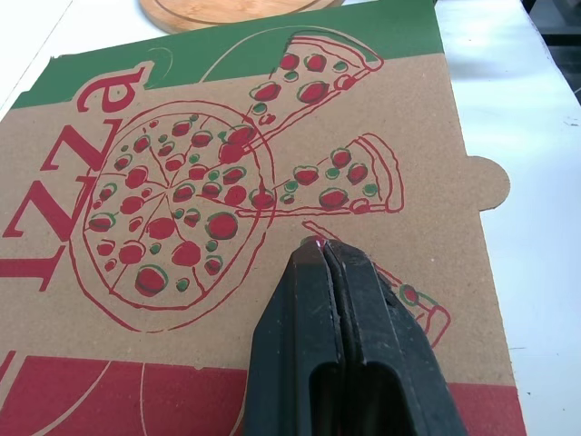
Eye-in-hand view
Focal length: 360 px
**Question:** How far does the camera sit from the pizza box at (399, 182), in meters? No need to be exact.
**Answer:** Approximately 0.11 meters.

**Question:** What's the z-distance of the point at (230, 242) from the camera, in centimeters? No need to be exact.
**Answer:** Approximately 12 centimeters.

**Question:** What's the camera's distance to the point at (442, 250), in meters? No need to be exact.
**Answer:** The depth is 0.10 meters.

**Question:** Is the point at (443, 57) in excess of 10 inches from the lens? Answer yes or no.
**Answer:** No

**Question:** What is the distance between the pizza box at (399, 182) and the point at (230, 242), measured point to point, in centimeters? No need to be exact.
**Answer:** They're about 6 centimeters apart.

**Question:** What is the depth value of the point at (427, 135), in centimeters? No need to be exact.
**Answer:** It's about 11 centimeters away.

